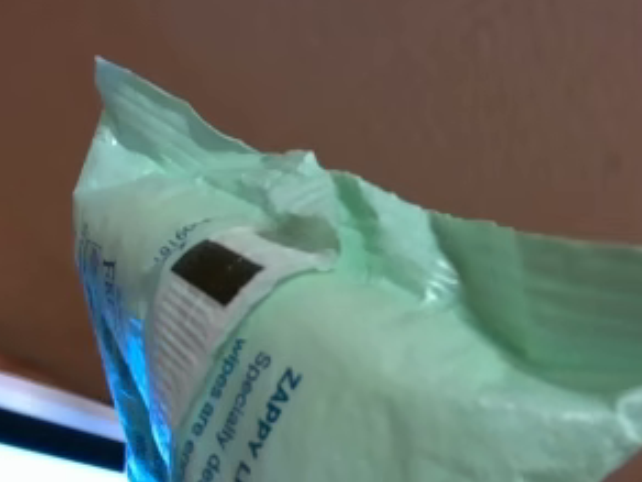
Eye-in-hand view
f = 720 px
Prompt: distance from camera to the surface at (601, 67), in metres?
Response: 0.213m

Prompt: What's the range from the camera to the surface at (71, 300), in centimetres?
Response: 24.5cm

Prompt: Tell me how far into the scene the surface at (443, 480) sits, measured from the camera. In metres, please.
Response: 0.063m

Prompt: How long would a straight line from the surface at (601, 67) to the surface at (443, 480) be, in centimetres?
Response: 18.1cm

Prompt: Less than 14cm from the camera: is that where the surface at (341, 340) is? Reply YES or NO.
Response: YES

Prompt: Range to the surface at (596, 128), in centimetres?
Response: 22.8cm

